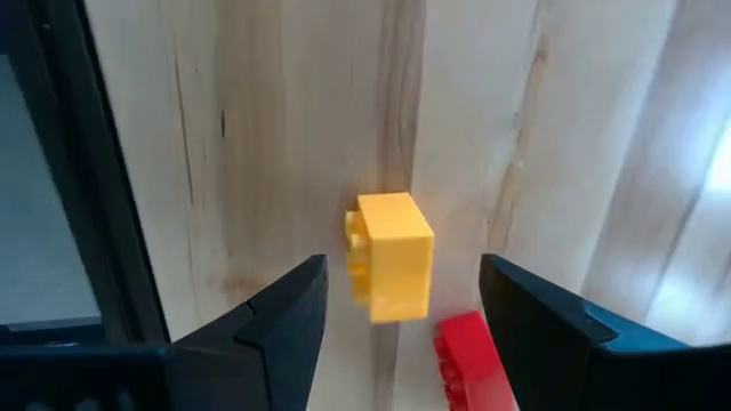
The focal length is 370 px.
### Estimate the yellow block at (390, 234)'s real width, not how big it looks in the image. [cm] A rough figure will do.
3 centimetres.

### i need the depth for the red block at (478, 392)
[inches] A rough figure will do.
6 inches.

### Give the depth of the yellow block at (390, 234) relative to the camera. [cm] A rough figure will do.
11 centimetres.

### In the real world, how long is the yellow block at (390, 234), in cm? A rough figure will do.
4 centimetres.

